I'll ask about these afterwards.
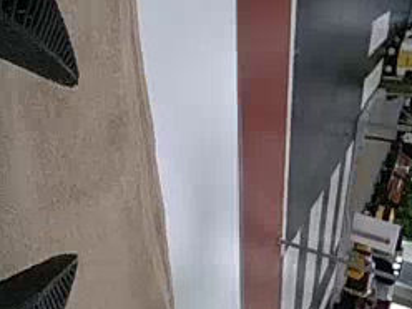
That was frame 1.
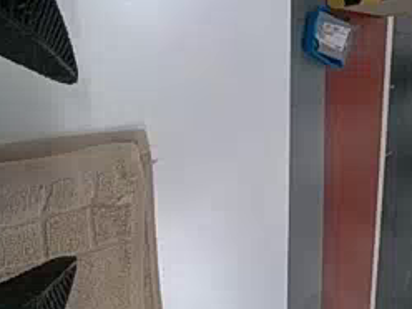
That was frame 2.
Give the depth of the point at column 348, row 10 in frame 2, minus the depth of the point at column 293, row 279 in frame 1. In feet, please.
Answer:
-7.8 feet.
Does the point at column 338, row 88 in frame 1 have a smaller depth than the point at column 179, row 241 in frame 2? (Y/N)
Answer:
N.
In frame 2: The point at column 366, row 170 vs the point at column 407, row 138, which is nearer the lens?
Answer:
The point at column 366, row 170.
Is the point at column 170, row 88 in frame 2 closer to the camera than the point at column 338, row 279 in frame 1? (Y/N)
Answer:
Y.
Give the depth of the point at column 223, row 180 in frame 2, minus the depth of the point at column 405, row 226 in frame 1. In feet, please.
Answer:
-30.1 feet.
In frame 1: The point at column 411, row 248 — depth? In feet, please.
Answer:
Approx. 48.4 feet.
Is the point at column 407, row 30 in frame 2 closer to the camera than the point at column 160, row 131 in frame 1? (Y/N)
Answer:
N.
